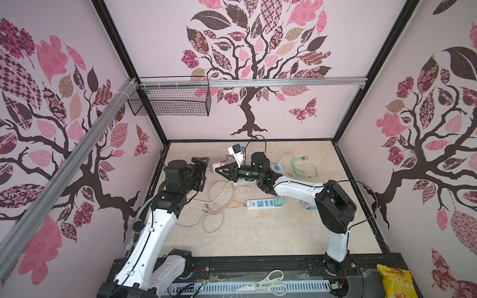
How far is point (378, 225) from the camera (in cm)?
91.9
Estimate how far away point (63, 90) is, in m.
0.56
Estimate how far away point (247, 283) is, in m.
0.72
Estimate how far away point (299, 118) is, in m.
1.18
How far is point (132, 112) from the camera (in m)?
0.86
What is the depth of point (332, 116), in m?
1.17
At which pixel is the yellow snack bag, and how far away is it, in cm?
(397, 283), 67.9 cm
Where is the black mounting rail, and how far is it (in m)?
(306, 268), 0.759 m
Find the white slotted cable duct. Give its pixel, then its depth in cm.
(216, 289), 71.2 cm
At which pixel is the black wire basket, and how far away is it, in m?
(187, 96), 0.968 m
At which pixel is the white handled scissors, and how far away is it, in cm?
(271, 282), 71.9 cm
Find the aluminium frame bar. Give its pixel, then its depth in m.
(125, 92), 0.811 m
